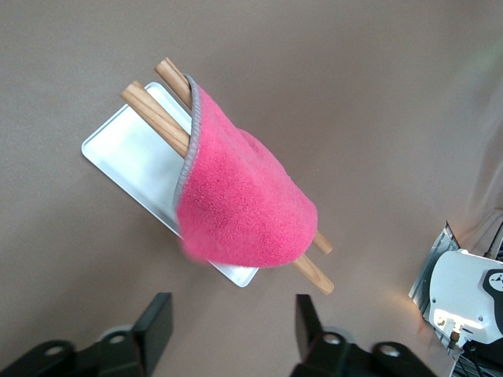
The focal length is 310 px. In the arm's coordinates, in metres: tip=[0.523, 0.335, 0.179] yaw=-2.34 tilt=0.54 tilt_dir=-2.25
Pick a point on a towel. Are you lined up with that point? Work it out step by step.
Towel: pixel (244, 209)
Where the gripper would land: (156, 245)
Gap right in the image ≈ 0.033 m
Gap up in the image ≈ 0.047 m
Image right, in the arm's axes = (cos(yaw), sin(yaw)) = (cos(-2.34), sin(-2.34)) = (-0.696, -0.718)
Image up, in the arm's axes = (-sin(yaw), cos(yaw)) = (0.718, -0.696)
Move = gap right * image right + gap up * image up = 0.033 * (-0.696, -0.718) + 0.047 * (0.718, -0.696) = (0.011, -0.056) m
Goal = tip + move = (0.523, 0.335) + (0.011, -0.056) = (0.534, 0.279) m
Distance to move = sqrt(0.011^2 + (-0.056)^2) = 0.057 m
Lined up (within 0.02 m)? 0.057 >= 0.02, so no
